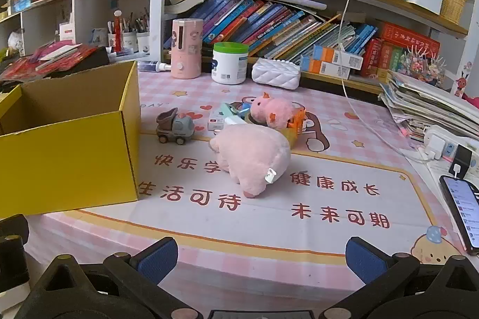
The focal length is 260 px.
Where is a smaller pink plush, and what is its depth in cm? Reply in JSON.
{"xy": [273, 109], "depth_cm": 37.9}
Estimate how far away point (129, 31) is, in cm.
79.1
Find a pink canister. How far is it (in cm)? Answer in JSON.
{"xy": [186, 48], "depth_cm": 58.7}
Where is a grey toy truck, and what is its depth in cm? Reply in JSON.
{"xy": [176, 127], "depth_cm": 37.8}
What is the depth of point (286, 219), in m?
0.300
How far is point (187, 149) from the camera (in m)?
0.384
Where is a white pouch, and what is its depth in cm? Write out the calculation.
Location: (277, 73)
Edge pixels: (251, 68), (300, 78)
Span in the image = √((300 - 251)² + (78 - 68)²) = 50 px
Real span ≈ 12.4 cm
Distance from the camera = focal length · real span / span in the image = 260 · 12.4 / 50 = 64.5 cm
